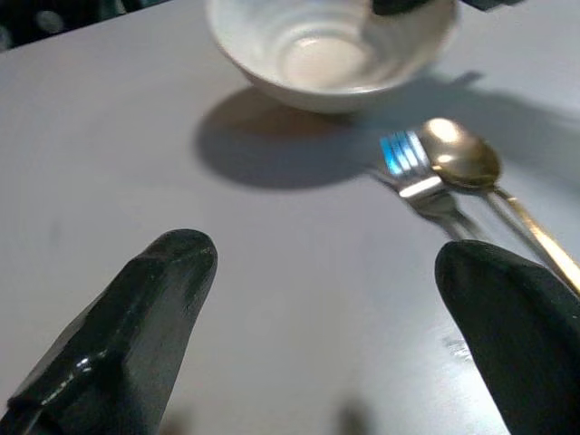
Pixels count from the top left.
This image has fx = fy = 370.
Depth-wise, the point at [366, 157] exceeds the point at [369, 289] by 0.06 m.
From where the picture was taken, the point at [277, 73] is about 0.28 m away.
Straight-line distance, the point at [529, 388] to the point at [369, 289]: 0.12 m.
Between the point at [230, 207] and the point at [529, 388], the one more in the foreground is the point at [529, 388].
